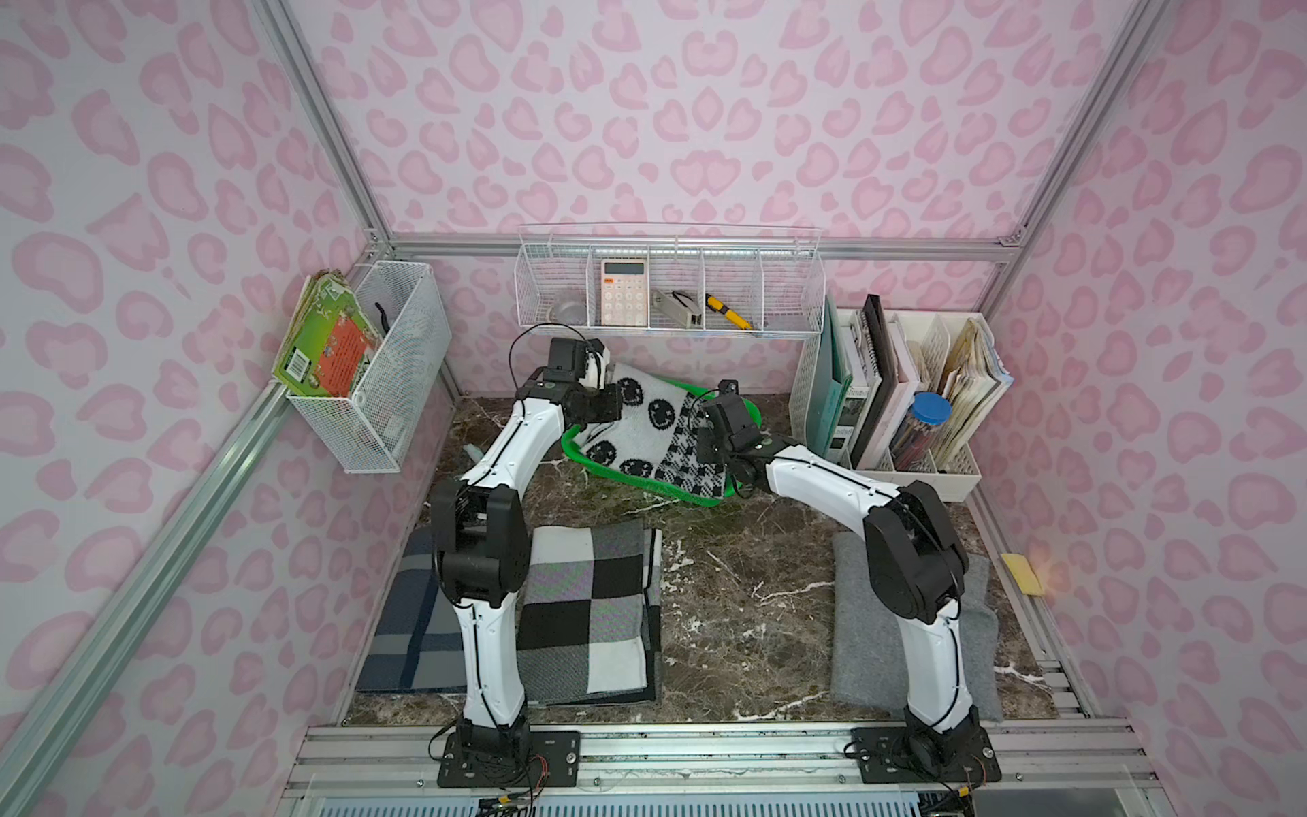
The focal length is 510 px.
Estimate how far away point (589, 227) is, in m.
0.96
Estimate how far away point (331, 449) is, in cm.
77.7
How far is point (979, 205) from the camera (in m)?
0.93
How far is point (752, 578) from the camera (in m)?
0.93
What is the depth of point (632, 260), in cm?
96.2
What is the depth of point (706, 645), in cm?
85.7
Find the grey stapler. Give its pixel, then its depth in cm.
(688, 314), 91.3 cm
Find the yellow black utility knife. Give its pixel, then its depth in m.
(735, 318), 0.992 m
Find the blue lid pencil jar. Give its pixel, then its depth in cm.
(912, 449), 98.1 cm
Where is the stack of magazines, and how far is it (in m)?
(975, 376), 0.888 m
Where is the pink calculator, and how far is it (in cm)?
(624, 280), 96.4 cm
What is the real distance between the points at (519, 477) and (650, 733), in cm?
47.5
